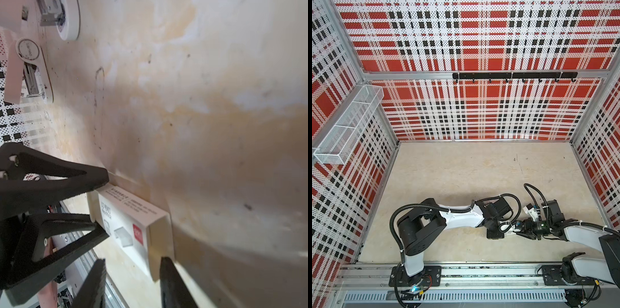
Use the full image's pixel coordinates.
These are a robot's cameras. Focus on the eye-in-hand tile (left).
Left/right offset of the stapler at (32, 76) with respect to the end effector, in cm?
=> left: 10.9
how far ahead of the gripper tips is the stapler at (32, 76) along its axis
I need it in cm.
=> 17.9
